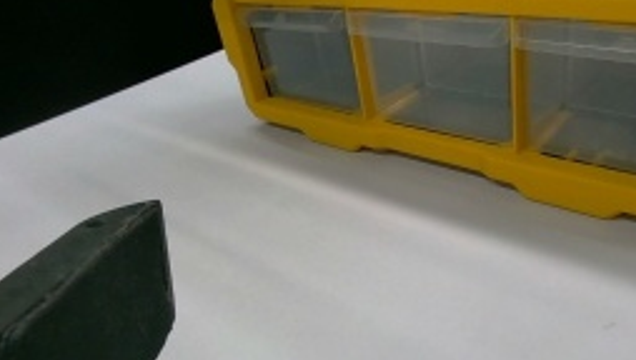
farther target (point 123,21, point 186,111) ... point 123,21
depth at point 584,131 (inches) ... 11
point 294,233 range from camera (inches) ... 13
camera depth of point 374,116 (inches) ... 15
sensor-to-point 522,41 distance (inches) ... 11
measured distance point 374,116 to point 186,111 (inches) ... 10
